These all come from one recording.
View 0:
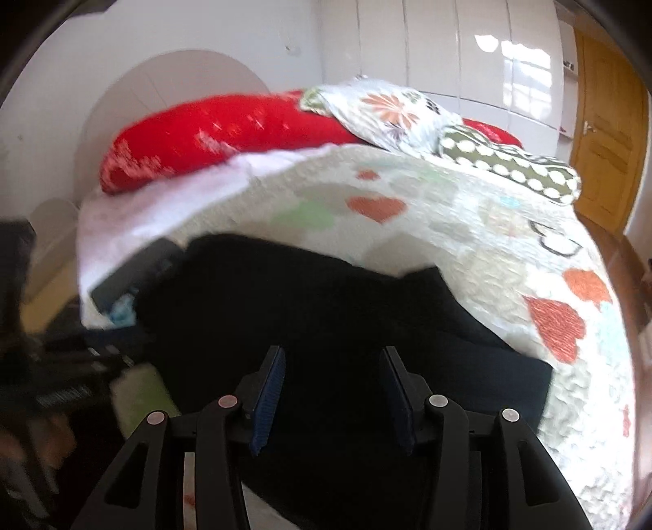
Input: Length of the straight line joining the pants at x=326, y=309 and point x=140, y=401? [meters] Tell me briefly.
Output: Straight-line distance, the pants at x=326, y=309 to point x=140, y=401: 0.190 m.
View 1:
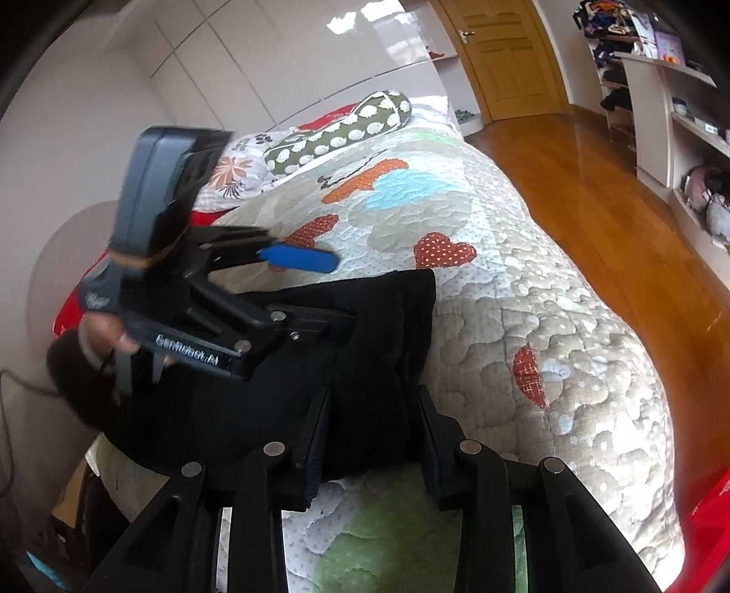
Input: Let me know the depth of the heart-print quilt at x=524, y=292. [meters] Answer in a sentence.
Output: The distance from the camera to the heart-print quilt at x=524, y=292 comes out to 0.152 m.
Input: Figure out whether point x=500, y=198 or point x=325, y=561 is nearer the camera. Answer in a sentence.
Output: Between point x=325, y=561 and point x=500, y=198, the one more in the foreground is point x=325, y=561.
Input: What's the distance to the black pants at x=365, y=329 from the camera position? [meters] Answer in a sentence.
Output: From the lens, the black pants at x=365, y=329 are about 0.133 m away.
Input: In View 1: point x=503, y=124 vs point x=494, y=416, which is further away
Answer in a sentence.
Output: In terms of distance to the camera, between point x=503, y=124 and point x=494, y=416 the larger belongs to point x=503, y=124.
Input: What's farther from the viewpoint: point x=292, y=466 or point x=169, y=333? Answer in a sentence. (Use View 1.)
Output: Ranking point x=292, y=466 and point x=169, y=333 by depth, the farther comes out as point x=169, y=333.
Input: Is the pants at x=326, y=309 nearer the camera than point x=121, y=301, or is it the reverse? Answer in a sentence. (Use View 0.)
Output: The pants at x=326, y=309 and point x=121, y=301 differ in depth, and the closer of them is the pants at x=326, y=309.
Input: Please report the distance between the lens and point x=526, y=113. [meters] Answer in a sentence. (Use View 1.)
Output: Seen from the camera, point x=526, y=113 lies at a depth of 1.805 m.
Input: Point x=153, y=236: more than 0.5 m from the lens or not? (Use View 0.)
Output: No.
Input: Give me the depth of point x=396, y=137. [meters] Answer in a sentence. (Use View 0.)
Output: The photo places point x=396, y=137 at a depth of 0.566 m.
